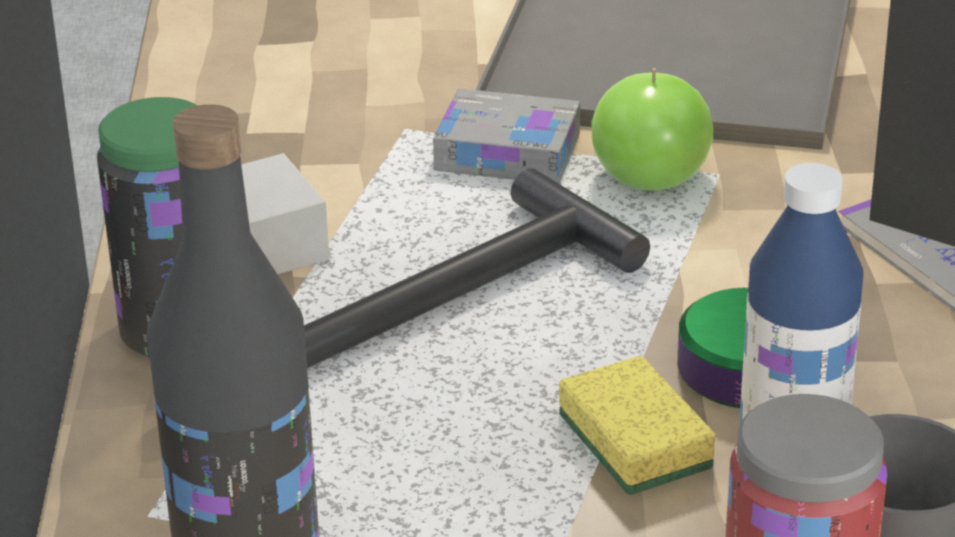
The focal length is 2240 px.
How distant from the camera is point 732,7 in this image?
1.755 meters

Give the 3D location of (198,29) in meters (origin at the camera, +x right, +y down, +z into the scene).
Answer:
(-0.217, -0.186, 1.746)

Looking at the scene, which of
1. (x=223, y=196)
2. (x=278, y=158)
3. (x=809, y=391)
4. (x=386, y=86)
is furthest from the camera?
(x=386, y=86)

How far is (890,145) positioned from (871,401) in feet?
0.510

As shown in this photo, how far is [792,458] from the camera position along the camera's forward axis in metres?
1.065

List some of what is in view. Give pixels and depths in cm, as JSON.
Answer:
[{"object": "sponge", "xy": [636, 424], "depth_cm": 127.9}, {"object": "box", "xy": [506, 134], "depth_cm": 155.0}]

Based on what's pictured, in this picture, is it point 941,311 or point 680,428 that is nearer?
point 680,428

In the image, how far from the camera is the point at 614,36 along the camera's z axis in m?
1.719

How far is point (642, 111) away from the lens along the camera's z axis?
4.892 ft

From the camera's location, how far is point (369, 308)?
1383 mm

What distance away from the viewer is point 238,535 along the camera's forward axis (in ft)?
3.655

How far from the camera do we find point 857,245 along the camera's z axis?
4.847 feet

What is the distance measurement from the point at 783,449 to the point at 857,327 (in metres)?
0.174

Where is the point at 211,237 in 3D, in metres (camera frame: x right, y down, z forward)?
(-0.124, -0.014, 1.042)

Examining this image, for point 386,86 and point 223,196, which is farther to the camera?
point 386,86

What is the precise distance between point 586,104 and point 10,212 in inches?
39.43

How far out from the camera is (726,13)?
5.732ft

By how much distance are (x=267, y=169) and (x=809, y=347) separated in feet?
1.418
